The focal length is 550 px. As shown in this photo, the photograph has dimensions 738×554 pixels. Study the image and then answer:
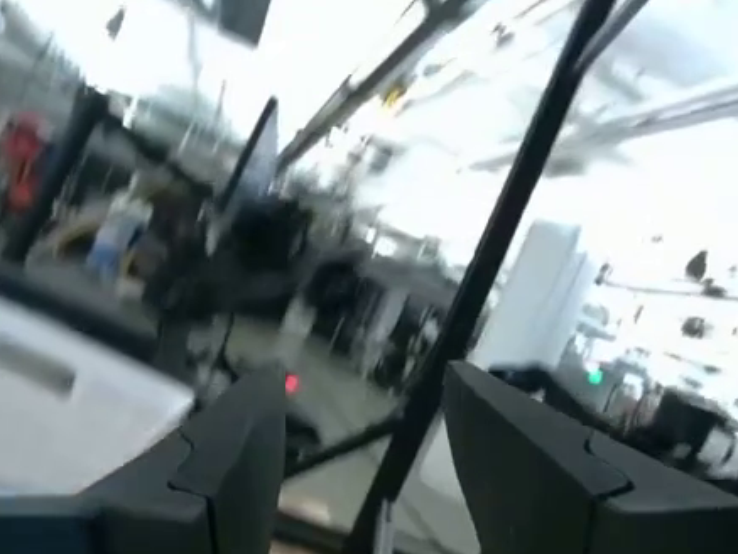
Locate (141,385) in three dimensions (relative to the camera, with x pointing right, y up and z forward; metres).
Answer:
(-0.214, -0.102, 0.492)

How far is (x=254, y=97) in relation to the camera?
4.54 m

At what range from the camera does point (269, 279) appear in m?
0.51

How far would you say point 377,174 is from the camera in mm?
4935

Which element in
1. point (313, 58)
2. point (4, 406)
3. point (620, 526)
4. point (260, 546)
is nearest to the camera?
point (620, 526)

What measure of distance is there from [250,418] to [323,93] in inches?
191.64

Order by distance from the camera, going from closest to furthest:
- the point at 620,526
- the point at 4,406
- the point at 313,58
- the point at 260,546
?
the point at 620,526
the point at 260,546
the point at 4,406
the point at 313,58

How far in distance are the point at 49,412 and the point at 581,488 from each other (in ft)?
1.72

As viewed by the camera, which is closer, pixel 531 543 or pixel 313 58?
pixel 531 543

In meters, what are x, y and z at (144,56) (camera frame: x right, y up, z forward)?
(-1.819, 1.782, 4.284)

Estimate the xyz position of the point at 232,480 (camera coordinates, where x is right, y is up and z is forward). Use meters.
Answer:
(-0.016, -0.024, 0.062)

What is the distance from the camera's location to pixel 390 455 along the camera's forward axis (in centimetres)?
81.0

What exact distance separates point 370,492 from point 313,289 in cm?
42.8

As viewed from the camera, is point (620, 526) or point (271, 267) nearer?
point (620, 526)

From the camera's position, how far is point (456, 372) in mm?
101

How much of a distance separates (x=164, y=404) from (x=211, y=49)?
4.49 m

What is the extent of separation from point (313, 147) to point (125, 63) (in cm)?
167.1

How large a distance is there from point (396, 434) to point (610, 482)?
78.0 centimetres

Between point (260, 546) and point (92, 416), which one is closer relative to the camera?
point (260, 546)

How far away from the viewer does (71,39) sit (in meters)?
4.13

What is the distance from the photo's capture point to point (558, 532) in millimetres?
67

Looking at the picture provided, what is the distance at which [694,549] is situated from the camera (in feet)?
0.15

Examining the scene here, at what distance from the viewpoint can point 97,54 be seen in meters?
4.20
